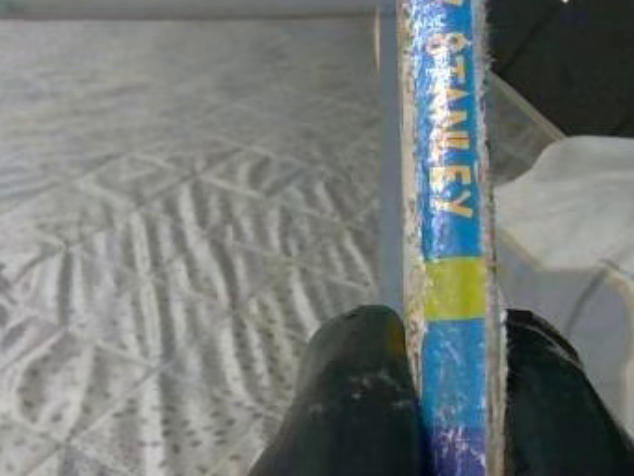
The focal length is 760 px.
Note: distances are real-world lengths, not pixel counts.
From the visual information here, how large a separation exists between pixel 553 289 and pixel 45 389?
389mm

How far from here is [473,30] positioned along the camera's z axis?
85 mm

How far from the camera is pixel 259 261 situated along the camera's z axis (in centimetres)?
74.2

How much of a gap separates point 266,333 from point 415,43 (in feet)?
1.90

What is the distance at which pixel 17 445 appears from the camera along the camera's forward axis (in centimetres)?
53.7

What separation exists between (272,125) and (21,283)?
0.40 meters

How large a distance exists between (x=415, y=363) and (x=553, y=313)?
0.49 metres

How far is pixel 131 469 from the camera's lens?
52.4 centimetres

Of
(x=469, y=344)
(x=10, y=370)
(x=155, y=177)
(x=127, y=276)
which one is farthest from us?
(x=155, y=177)

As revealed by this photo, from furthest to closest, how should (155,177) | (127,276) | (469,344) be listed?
(155,177)
(127,276)
(469,344)

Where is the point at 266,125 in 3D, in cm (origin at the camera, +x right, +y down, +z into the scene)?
(-6.2, -14.1, 98.5)

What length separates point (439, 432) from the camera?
0.220ft

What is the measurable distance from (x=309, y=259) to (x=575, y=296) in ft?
0.96

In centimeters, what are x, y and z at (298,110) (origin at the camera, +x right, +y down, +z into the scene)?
(-2.3, -16.8, 102.8)

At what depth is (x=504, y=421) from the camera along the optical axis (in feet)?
0.22

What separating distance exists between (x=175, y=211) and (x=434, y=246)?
748 mm

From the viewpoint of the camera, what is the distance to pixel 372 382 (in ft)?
0.23

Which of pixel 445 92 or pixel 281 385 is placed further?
pixel 281 385

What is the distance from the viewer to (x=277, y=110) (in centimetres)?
102.3

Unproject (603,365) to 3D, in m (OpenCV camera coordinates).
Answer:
(0.190, 0.084, 0.484)

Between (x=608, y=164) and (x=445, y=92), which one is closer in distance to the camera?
(x=445, y=92)

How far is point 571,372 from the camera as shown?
2.83 inches

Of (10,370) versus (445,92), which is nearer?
(445,92)
